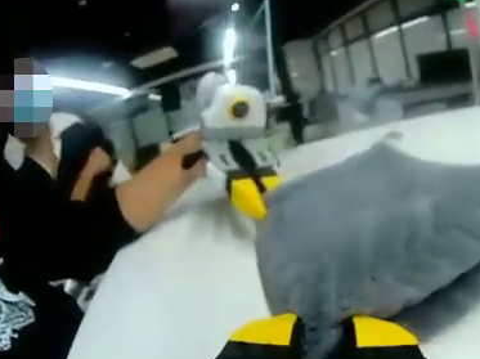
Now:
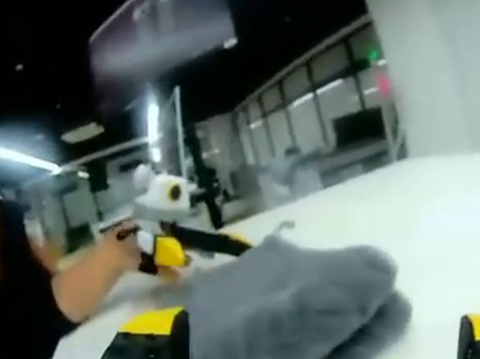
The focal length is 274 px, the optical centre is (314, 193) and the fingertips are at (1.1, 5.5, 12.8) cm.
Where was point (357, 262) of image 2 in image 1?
out of view
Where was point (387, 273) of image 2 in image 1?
out of view
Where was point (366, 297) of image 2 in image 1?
out of view
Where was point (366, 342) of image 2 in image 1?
out of view
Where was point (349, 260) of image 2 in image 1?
out of view
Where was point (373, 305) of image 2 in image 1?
out of view
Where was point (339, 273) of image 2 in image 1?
[477, 190]
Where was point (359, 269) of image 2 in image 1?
out of view
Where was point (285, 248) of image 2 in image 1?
[400, 157]
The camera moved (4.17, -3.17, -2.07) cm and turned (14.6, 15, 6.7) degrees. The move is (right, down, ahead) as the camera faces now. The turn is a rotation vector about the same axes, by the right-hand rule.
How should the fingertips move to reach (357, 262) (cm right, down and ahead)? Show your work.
In image 1: out of view, so can't triangulate
Depth by eye ≈ 17.3 cm
Right of the camera ≈ 2.8 cm
Down from the camera ≈ 4.5 cm
Offset = (right, down, depth) - fingertips = (2.8, 4.5, 17.3) - (1.1, 5.5, 12.8) = (1.7, -1.0, 4.5) cm
Between the fingers? no
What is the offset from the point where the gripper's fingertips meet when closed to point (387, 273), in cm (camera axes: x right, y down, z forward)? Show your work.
In image 1: out of view, so can't triangulate
Depth by eye ≈ 16.8 cm
Right of the camera ≈ 4.8 cm
Down from the camera ≈ 5.2 cm
Offset = (right, down, depth) - fingertips = (4.8, 5.2, 16.8) - (1.1, 5.5, 12.8) = (3.7, -0.3, 4.0) cm
Between the fingers? no
